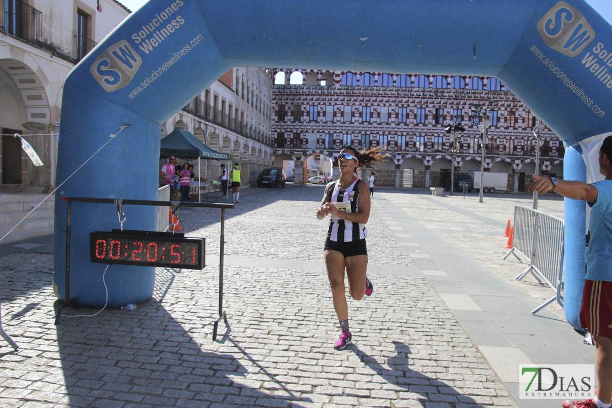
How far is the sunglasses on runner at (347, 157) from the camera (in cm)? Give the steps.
Edges: (337, 156), (357, 158)
Physical size ≈ 20.0 cm
Apparent size = sqrt((357 - 337)^2 + (158 - 156)^2) = 20 px
Focal length ≈ 400 px
Distance = focal length * physical size / apparent size = 400 * 20.0 / 20 = 400.0 cm
